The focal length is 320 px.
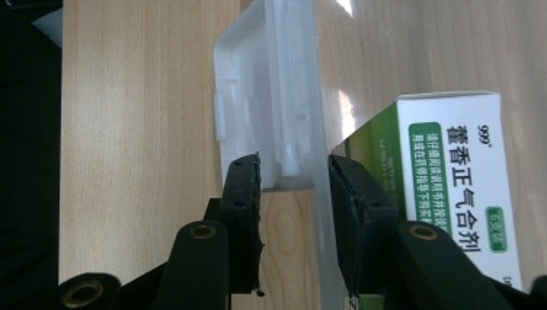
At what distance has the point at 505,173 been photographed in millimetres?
85

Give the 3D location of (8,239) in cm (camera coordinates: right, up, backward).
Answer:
(-16.3, -5.2, -18.8)

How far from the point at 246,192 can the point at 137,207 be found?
12.3 centimetres

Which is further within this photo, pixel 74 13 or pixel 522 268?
pixel 74 13

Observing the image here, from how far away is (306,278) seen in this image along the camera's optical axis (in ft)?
0.568

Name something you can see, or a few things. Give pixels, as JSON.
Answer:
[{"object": "latch", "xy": [220, 117]}]

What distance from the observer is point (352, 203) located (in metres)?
0.077

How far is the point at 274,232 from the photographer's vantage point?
17.7cm

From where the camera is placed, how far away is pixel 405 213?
0.074 m

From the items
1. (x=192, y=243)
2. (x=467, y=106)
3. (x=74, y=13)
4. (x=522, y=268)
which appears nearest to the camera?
(x=192, y=243)

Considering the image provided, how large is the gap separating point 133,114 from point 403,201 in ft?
0.535

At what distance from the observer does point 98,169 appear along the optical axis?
18.2 cm

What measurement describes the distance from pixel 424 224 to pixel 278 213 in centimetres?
10.4

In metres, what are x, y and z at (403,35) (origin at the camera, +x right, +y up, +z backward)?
(0.077, 0.071, -0.191)

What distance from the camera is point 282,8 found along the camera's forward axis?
0.084m

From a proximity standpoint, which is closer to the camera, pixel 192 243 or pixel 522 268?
pixel 192 243

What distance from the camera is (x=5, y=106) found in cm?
19.9

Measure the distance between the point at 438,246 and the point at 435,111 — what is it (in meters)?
0.040
